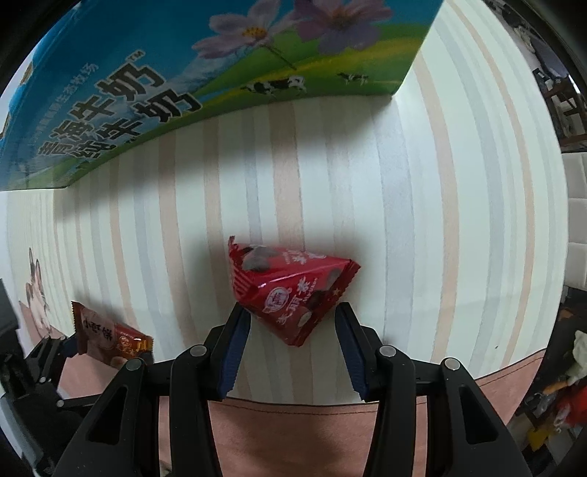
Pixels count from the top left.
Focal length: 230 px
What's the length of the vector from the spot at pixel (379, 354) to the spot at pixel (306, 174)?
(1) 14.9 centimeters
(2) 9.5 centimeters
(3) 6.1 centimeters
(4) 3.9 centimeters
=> (2) 9.5 centimeters
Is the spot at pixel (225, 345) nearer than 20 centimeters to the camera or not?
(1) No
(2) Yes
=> (2) Yes
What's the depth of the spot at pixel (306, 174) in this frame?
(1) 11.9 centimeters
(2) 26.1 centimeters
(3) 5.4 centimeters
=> (1) 11.9 centimeters
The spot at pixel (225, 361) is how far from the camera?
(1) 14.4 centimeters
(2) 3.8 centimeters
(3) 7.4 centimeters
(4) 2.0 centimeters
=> (3) 7.4 centimeters
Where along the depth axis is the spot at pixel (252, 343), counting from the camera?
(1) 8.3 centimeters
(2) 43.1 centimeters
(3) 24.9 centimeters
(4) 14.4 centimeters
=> (4) 14.4 centimeters
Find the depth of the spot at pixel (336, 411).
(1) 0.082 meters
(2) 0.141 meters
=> (2) 0.141 meters
